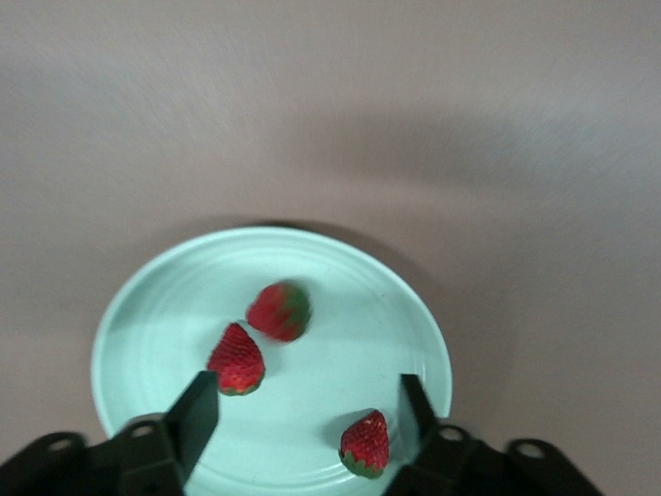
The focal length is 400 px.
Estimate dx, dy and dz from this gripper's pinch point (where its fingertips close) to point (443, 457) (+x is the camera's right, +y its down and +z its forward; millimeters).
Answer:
(38, -10, -63)

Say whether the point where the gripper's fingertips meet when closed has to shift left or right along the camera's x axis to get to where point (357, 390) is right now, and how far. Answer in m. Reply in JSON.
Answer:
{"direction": "right", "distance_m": 0.025}

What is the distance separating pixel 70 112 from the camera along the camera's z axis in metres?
0.199

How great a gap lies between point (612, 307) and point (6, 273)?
352mm

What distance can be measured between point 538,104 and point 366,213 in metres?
0.102

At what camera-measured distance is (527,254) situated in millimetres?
224

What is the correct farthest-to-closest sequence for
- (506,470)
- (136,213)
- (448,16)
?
(136,213) > (448,16) > (506,470)

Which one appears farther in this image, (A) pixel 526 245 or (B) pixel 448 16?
(A) pixel 526 245

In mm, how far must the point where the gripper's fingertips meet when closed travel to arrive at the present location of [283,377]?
82

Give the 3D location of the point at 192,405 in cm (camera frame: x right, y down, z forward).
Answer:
(-4.5, 4.9, 12.7)

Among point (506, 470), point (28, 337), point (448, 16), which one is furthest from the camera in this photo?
point (28, 337)

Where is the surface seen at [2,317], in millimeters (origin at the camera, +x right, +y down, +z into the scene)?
(-195, 38, 234)

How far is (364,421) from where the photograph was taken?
0.810ft

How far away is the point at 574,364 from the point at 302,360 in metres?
0.169

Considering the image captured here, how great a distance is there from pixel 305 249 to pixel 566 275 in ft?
0.494

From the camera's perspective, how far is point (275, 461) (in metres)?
0.259

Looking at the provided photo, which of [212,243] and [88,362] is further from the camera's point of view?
[88,362]

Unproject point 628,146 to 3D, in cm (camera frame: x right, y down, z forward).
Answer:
(15.4, -5.5, 20.7)

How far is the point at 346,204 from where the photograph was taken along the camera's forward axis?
0.215 metres

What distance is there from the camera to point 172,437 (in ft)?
0.380

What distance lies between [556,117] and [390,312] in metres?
0.133

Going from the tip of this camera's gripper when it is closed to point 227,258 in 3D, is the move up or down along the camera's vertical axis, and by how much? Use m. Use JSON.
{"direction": "up", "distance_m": 0.059}

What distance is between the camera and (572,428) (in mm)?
262

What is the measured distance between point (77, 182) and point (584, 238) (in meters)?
0.277

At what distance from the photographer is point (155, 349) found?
23.3cm

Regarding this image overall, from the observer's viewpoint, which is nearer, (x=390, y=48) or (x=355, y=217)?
(x=390, y=48)

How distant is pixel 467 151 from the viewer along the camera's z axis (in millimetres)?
207
